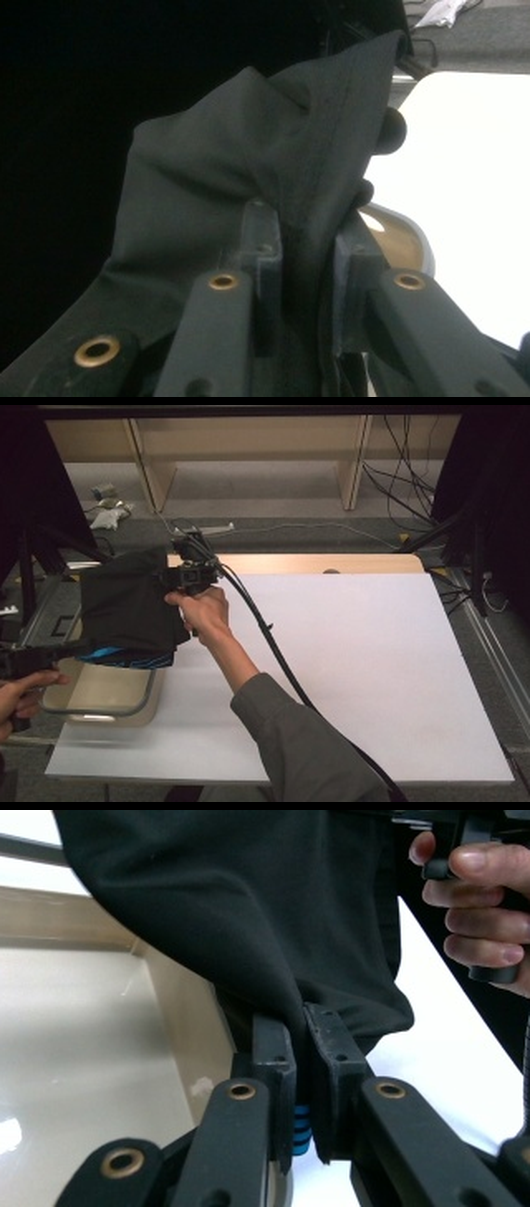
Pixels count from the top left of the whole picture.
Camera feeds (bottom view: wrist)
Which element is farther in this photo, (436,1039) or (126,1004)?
(436,1039)

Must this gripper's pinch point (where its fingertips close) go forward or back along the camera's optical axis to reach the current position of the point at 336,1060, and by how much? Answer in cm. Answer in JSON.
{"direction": "back", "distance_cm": 3.4}

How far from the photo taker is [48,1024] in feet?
0.878

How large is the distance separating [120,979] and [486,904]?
28.2cm

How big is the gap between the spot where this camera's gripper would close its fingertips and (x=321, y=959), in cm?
5.6

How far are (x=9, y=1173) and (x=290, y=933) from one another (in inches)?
8.63

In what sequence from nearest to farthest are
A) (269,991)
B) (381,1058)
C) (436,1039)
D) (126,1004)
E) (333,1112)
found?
(333,1112) → (269,991) → (126,1004) → (381,1058) → (436,1039)

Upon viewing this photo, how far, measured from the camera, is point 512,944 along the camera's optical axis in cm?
20.1

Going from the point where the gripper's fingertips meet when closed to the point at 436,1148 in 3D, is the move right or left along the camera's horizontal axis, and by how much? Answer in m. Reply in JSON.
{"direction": "right", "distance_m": 0.018}

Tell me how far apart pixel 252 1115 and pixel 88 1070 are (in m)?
0.241

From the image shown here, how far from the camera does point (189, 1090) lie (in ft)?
0.957

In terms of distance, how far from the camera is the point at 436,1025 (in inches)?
22.91

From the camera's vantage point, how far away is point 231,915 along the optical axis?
0.103 m

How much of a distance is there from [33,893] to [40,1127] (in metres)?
0.164

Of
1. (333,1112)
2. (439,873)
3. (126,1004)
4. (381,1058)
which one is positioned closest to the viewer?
(333,1112)

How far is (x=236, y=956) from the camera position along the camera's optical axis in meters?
0.101

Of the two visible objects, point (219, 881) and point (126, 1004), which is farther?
point (126, 1004)

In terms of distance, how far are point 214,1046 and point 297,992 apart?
164 millimetres

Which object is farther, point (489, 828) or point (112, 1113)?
point (112, 1113)

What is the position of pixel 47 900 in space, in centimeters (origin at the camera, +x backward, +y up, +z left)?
(-26.6, 8.1, 16.3)

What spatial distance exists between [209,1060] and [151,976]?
115 mm

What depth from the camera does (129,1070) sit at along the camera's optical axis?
283mm

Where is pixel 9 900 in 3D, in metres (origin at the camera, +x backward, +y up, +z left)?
(-0.254, 0.078, 0.183)

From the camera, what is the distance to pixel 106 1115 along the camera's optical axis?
0.258 metres

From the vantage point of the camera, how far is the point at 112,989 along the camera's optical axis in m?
0.310

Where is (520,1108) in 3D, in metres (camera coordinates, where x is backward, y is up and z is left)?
(-0.591, -0.166, -0.423)

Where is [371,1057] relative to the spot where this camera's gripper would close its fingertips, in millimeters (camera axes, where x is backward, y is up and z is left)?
(-335, -53, -124)
